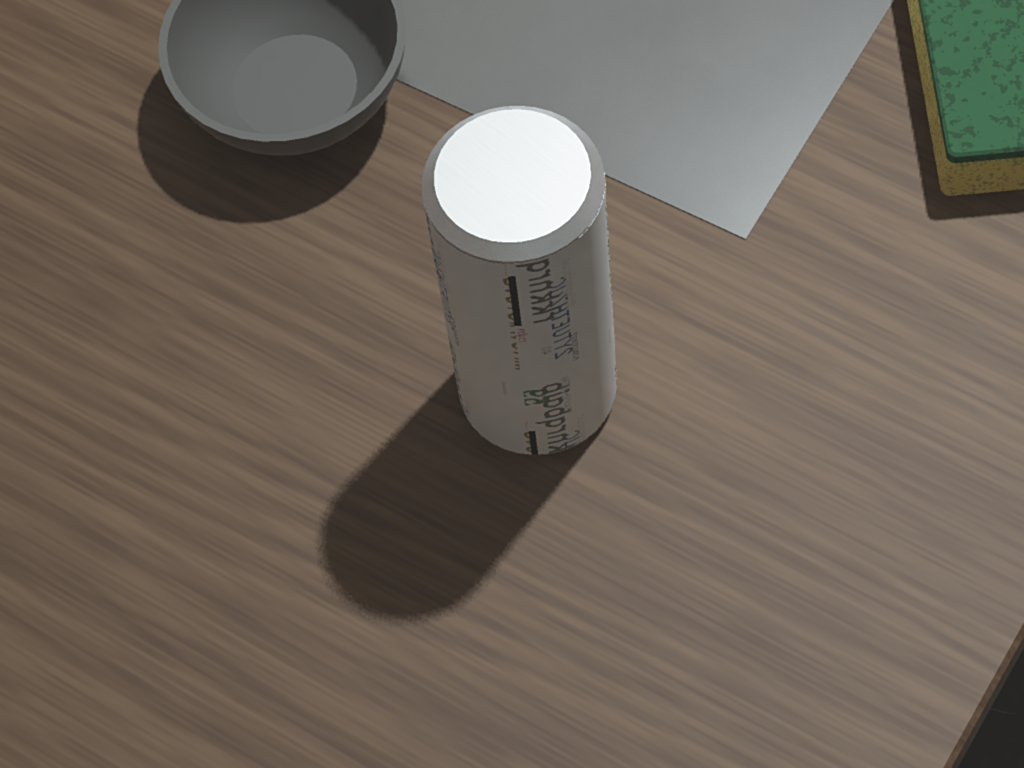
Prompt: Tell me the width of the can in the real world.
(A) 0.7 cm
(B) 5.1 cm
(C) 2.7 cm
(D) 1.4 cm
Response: B

